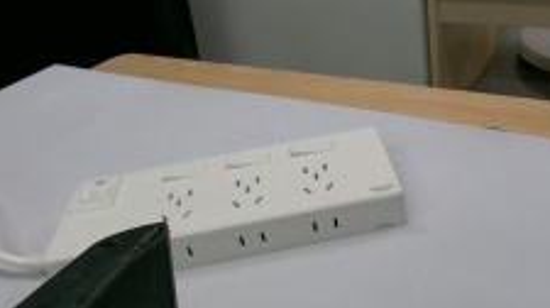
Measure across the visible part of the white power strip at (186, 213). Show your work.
Physical span ≈ 21.2 cm
Edge pixels: (52, 239), (395, 175)
Span in pixels = √((395 - 52)² + (239 - 175)²) = 349 px
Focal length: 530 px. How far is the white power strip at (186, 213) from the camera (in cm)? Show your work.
Distance = focal length · physical span / span in pixels = 530 · 21.2 / 349 = 32.2 cm
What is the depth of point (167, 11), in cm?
157.9
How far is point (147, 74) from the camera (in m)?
0.65
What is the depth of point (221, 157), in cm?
37.0
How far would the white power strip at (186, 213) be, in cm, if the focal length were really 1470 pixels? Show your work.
Distance = focal length · physical span / span in pixels = 1470 · 21.2 / 349 = 89.3 cm
